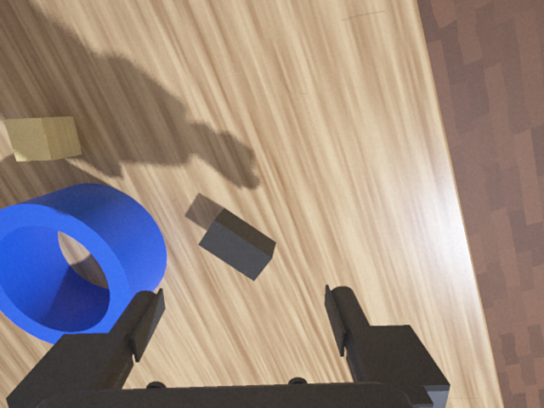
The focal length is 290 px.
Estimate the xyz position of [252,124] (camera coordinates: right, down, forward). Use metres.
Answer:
(-0.012, -0.050, 0.182)

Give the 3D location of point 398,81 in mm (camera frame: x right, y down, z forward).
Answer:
(72, -70, 164)

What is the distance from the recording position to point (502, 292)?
0.861 meters

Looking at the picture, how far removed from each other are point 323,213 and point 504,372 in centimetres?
118.0

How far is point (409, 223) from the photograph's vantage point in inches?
7.45

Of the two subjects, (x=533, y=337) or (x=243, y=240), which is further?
(x=533, y=337)

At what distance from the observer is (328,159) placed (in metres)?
0.183

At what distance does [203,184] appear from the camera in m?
0.198

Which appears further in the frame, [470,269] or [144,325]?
[470,269]

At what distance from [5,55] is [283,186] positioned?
198 millimetres

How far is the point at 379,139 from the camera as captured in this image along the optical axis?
175 mm

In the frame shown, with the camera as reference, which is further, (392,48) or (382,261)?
(382,261)

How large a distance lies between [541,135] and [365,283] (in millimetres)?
823

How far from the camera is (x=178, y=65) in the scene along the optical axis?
0.176m

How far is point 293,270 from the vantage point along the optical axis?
21.1 cm

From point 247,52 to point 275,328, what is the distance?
0.647ft

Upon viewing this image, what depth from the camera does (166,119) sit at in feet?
0.614

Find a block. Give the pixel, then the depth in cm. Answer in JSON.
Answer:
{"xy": [238, 244], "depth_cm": 18.3}
